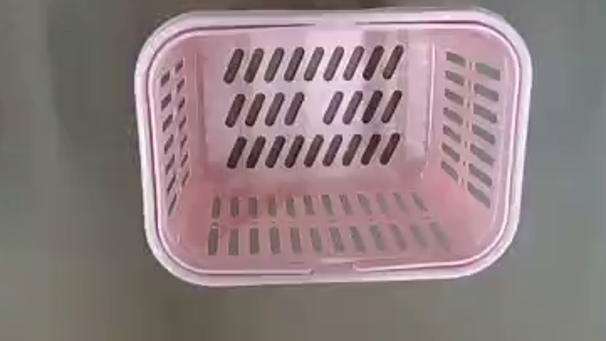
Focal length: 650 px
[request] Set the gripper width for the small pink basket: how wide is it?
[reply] 7.6 inches
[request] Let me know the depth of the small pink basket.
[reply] 24.3 inches
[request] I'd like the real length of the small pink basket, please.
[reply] 10.8 inches
